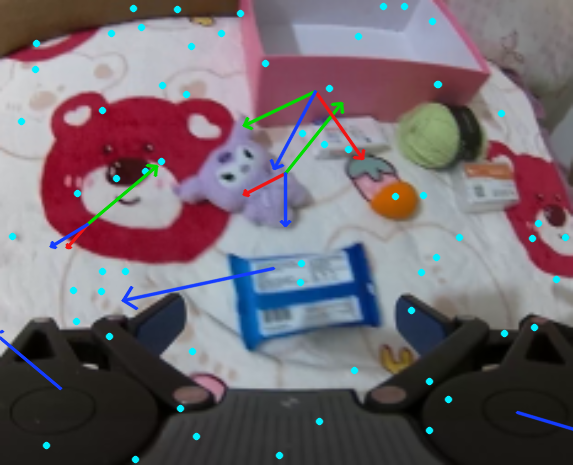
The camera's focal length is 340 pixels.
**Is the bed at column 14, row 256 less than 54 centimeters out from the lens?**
yes

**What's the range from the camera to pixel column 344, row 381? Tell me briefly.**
Around 27.7 centimeters.

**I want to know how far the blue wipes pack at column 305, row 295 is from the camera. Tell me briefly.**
Close to 28.6 centimeters.

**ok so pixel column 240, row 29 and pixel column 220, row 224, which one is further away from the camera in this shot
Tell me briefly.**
pixel column 240, row 29

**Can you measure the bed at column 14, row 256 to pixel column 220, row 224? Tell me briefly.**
About 23.0 centimeters apart.

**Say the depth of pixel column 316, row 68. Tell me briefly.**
The depth is 29.7 centimeters.

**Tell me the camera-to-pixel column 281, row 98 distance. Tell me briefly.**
Its depth is about 33.2 centimeters.

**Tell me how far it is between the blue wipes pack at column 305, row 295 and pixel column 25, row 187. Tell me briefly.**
Somewhere around 33.1 centimeters.

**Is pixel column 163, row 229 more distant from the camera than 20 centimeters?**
yes

